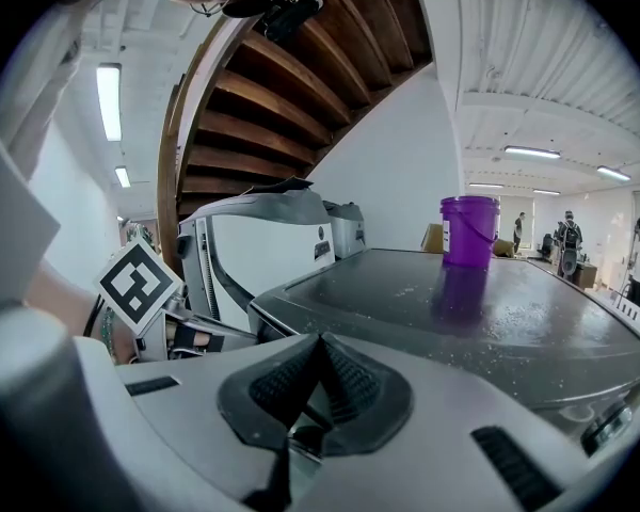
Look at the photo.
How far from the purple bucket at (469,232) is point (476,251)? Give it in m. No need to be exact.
About 0.05 metres
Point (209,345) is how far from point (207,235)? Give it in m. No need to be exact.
About 0.47 metres
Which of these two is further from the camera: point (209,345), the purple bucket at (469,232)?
The purple bucket at (469,232)
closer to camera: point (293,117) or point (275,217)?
Point (275,217)
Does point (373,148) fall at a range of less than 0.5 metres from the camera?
No
